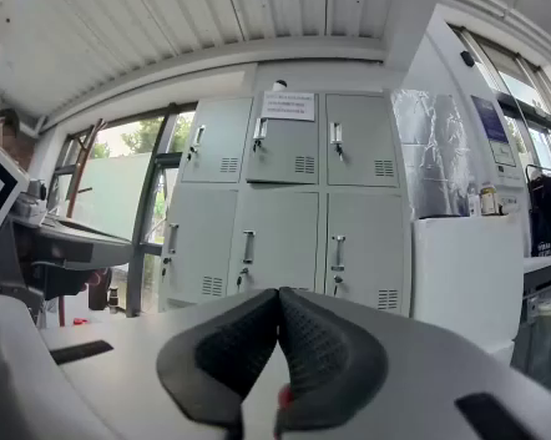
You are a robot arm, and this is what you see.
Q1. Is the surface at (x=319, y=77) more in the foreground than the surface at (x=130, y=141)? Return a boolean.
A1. true

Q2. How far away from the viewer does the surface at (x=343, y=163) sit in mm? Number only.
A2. 646

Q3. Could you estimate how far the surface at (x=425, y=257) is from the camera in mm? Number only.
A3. 473

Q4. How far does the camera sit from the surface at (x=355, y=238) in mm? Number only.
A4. 601

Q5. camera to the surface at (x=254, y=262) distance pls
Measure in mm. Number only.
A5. 620

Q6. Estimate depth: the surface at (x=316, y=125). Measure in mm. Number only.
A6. 683

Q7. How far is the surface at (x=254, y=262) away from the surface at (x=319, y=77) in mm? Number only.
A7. 1505

